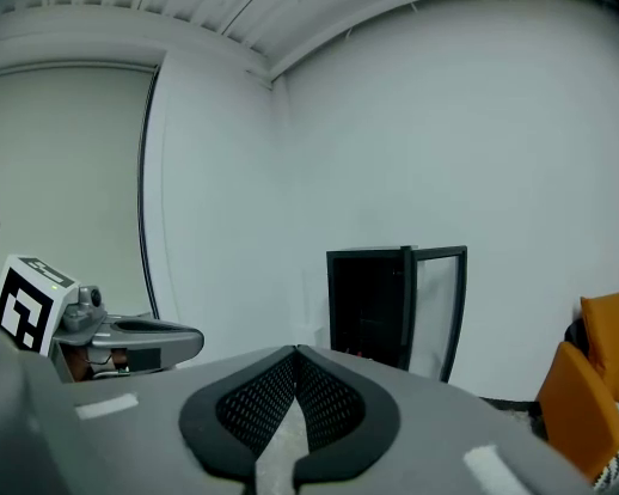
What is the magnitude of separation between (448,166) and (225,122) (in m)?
1.447

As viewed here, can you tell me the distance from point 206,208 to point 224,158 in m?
0.387

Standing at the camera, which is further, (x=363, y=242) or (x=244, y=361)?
(x=363, y=242)

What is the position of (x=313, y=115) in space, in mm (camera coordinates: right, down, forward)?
(44, -1045, 1276)

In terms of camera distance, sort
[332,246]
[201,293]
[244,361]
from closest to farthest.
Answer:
1. [244,361]
2. [201,293]
3. [332,246]

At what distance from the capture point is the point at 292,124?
1398 mm

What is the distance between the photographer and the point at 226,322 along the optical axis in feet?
3.413

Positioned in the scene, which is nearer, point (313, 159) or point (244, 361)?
point (244, 361)

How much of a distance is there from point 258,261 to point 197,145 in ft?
2.913

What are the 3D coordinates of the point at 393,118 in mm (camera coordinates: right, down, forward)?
(512, -781, 935)

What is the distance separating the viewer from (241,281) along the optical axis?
1.150m

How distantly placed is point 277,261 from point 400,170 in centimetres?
103.8

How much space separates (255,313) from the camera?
120.0 cm

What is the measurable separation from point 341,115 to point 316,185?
0.545m

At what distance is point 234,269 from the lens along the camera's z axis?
111.9 cm

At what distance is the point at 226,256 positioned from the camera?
3.555 ft

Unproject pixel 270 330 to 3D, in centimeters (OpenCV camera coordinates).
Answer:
(-29.7, 64.1, 128.5)

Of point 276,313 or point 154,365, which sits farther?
point 276,313

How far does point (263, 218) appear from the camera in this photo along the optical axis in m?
1.309

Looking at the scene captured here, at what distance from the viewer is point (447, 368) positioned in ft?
2.271

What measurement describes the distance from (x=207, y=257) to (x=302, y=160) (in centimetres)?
99.8

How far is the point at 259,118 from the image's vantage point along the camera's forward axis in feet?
4.382

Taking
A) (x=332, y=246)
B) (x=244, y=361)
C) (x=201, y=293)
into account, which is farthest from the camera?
(x=332, y=246)
